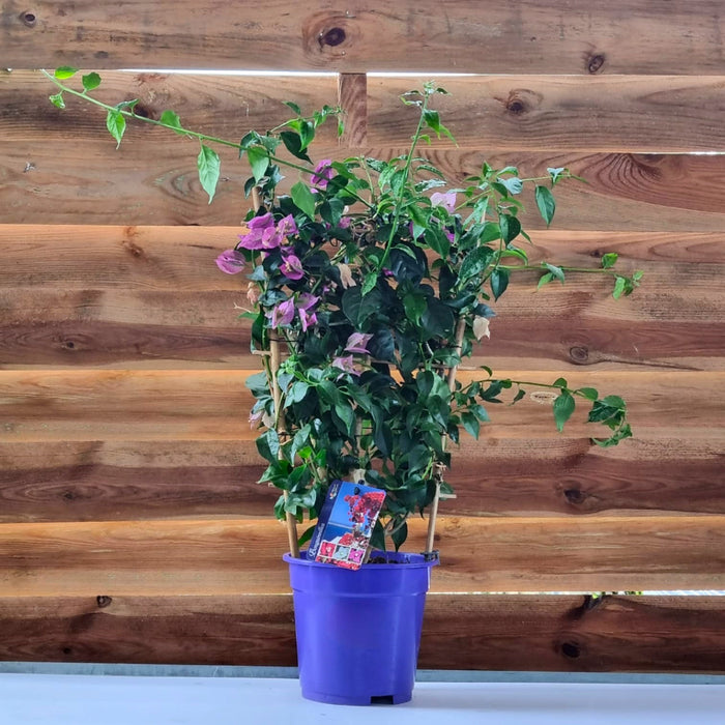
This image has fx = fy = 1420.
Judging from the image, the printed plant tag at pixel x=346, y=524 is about 0.09 metres long.
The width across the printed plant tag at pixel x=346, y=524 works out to 0.06 metres.
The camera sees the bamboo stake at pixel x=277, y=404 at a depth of 1.54 metres.
